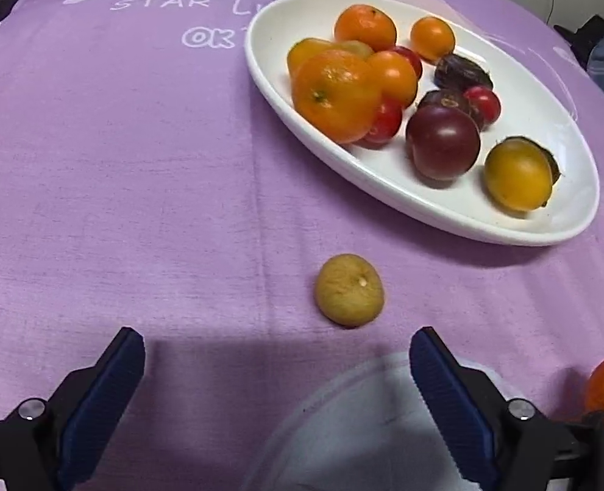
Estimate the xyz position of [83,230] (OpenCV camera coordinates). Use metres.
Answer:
(-0.095, -0.006, 0.143)

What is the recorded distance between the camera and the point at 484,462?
65 mm

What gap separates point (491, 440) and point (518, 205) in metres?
0.15

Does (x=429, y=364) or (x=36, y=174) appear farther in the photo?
(x=36, y=174)

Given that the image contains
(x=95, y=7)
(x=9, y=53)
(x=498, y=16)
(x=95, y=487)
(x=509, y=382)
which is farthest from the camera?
(x=498, y=16)

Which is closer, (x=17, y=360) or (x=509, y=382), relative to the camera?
(x=17, y=360)

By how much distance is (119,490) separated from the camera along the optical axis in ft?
0.32

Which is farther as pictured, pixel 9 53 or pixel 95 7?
pixel 95 7

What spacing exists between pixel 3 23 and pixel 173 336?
36.6 cm

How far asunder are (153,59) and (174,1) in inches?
3.90

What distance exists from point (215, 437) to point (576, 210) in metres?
0.23

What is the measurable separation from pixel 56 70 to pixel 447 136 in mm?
248

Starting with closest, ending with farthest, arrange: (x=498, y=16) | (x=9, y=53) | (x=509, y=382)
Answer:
(x=509, y=382) → (x=9, y=53) → (x=498, y=16)

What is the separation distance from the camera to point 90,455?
67mm

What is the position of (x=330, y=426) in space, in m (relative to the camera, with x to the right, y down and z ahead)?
(0.011, 0.065, 0.125)

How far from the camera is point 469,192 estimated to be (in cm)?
19.4

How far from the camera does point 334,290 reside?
0.13 meters

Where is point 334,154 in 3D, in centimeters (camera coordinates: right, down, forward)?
(1.3, -3.6, 14.6)

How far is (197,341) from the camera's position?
0.430 feet

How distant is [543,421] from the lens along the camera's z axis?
0.07 metres

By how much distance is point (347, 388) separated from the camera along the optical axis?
0.13m

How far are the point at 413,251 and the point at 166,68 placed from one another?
18.6cm

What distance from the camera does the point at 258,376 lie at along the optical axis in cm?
12.9
